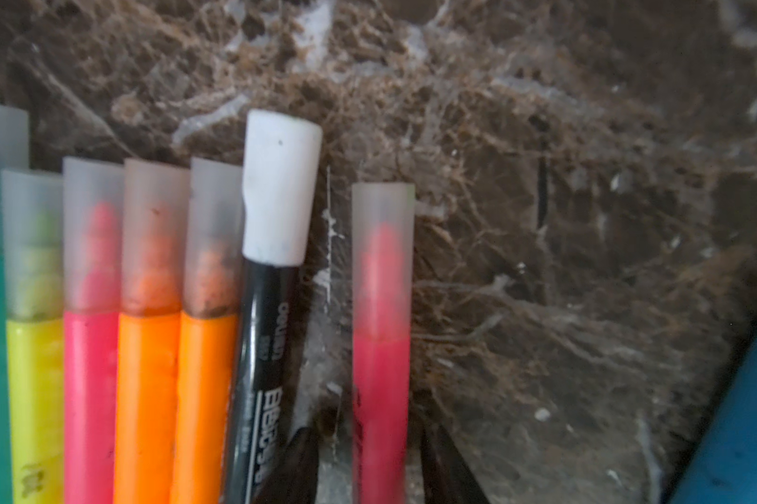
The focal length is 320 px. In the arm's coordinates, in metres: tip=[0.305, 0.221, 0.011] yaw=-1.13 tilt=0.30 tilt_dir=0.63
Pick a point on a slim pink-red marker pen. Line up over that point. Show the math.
Slim pink-red marker pen: pixel (380, 373)
Spot straight below the gripper: (370, 443)
Error right in the image ≈ 0.003 m
Error up in the image ≈ 0.027 m
Image right, in the arm's axes = (cos(yaw), sin(yaw)) = (cos(-1.13), sin(-1.13)) = (0.427, -0.904)
Image up, in the arm's axes = (-sin(yaw), cos(yaw)) = (0.904, 0.427)
Move = error right × image right + error up × image up = 0.003 × (0.427, -0.904) + 0.027 × (0.904, 0.427) = (0.026, 0.009) m
Goal = tip + move = (0.305, 0.221) + (0.026, 0.009) = (0.331, 0.230) m
Length of the move = √(0.026² + 0.009²) = 0.028 m
Lined up before moving (within 0.02 m)? 0.028 ≥ 0.02, so no
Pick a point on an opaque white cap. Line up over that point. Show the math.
Opaque white cap: pixel (282, 191)
Spot straight below the gripper: (370, 443)
Error right in the image ≈ -0.019 m
Error up in the image ≈ 0.069 m
Image right, in the arm's axes = (cos(yaw), sin(yaw)) = (cos(-1.13), sin(-1.13)) = (0.427, -0.904)
Image up, in the arm's axes = (-sin(yaw), cos(yaw)) = (0.904, 0.427)
Move = error right × image right + error up × image up = -0.019 × (0.427, -0.904) + 0.069 × (0.904, 0.427) = (0.054, 0.047) m
Goal = tip + move = (0.305, 0.221) + (0.054, 0.047) = (0.359, 0.268) m
Length of the move = √(0.054² + 0.047²) = 0.072 m
Lined up before moving (within 0.02 m)? 0.072 ≥ 0.02, so no
